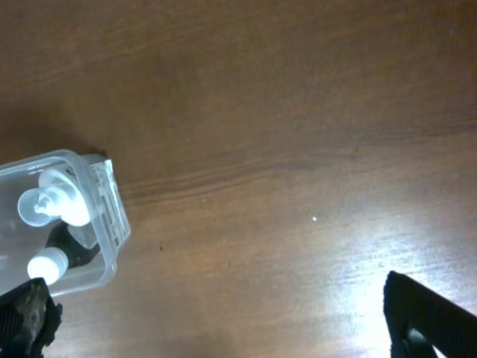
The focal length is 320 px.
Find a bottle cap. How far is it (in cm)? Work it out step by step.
Location: (47, 267)
Endpoints: (36, 255), (59, 278)
Size in the image = sqrt((59 - 36)^2 + (278 - 255)^2) = 33 px
Actual size ≈ 3.0 cm
Depth = focal length * actual size / size in the image = 320 * 3.0 / 33 = 29.1 cm
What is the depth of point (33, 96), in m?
0.383
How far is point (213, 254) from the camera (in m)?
0.396
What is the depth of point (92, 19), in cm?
36.3
